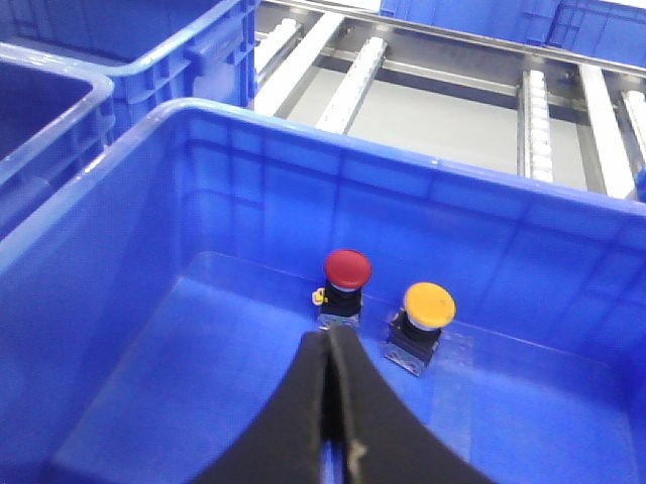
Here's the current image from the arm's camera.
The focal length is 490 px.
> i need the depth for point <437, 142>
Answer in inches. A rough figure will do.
31 inches.
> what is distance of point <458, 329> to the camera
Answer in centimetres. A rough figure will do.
44 centimetres.
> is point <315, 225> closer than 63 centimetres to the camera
Yes.
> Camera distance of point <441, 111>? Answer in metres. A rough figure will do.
0.86 metres.
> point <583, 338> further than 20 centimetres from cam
Yes.
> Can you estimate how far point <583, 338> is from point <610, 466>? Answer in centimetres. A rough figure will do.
10 centimetres.
